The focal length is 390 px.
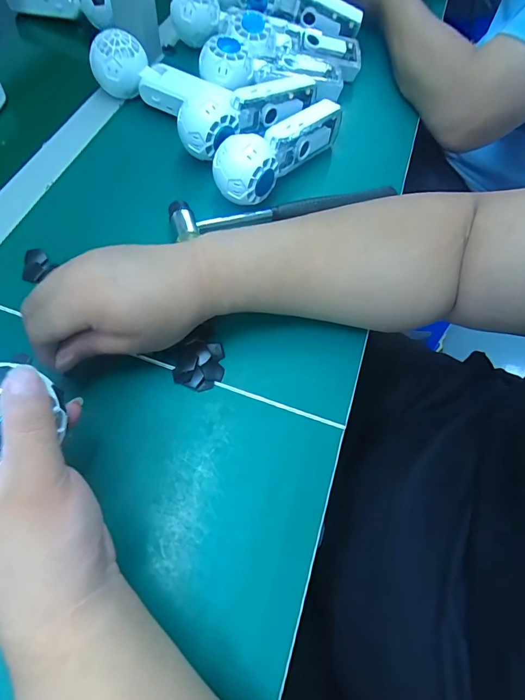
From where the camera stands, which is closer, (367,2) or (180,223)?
(180,223)

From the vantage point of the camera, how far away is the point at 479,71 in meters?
0.411

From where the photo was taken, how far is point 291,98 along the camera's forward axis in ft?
1.455

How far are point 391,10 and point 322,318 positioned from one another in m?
0.486

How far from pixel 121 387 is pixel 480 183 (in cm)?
70.9

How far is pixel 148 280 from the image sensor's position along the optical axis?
10.42 inches

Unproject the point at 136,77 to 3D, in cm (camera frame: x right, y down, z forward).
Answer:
(-14.6, -31.4, 45.0)

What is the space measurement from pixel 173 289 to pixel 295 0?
50.4cm

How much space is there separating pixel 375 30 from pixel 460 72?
0.207 metres

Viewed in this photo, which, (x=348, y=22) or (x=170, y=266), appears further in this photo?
(x=348, y=22)

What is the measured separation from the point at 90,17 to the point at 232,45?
22.6 centimetres

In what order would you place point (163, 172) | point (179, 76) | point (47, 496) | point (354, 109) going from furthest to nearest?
point (163, 172), point (354, 109), point (179, 76), point (47, 496)

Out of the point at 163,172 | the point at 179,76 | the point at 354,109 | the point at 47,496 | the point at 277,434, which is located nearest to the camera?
the point at 47,496

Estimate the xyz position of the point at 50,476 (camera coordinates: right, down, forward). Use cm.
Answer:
(-9.8, 5.9, 18.1)

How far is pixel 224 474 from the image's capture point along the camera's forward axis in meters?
0.293

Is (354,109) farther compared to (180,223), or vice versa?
(354,109)

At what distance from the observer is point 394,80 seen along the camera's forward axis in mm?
511

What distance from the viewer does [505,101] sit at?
434 mm

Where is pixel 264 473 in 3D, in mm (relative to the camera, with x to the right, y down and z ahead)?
(2, 94, 299)

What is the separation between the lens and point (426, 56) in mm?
457

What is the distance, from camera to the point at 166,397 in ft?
1.020

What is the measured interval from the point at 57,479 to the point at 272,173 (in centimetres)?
32.2

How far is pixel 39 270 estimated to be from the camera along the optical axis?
352 mm
